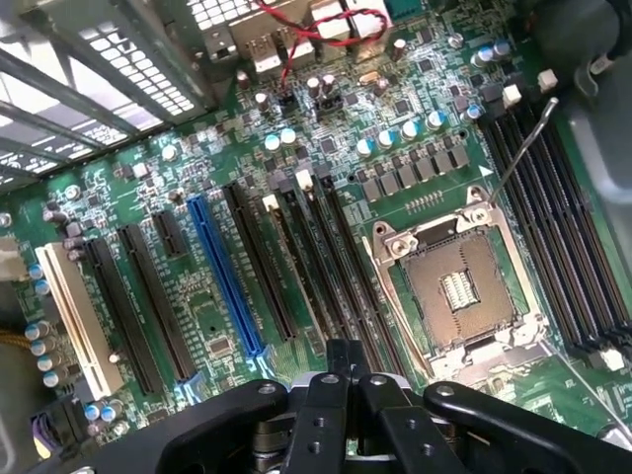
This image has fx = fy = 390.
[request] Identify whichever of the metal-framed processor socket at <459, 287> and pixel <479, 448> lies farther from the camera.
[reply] The metal-framed processor socket at <459, 287>.
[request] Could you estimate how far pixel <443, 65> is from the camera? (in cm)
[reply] 21.5 centimeters.
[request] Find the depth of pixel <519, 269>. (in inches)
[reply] 8.5 inches.
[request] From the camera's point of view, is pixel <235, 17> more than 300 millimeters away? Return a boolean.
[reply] False
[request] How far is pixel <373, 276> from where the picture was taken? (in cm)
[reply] 21.6 centimeters.
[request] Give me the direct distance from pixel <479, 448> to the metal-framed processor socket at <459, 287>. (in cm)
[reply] 12.8 centimeters.
